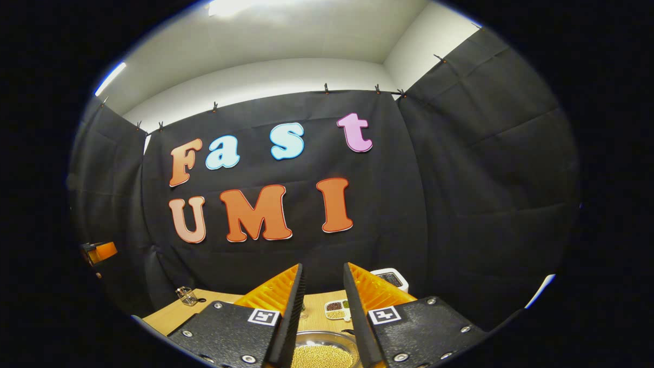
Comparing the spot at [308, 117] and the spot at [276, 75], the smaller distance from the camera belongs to the spot at [308, 117].
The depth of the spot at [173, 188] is 28.9 inches.
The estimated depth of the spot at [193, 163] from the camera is 31.5 inches.
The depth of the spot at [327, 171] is 35.0 inches.
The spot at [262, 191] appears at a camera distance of 31.8 inches.
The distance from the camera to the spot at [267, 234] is 30.8 inches.
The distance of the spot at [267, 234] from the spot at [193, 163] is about 26.0 inches.
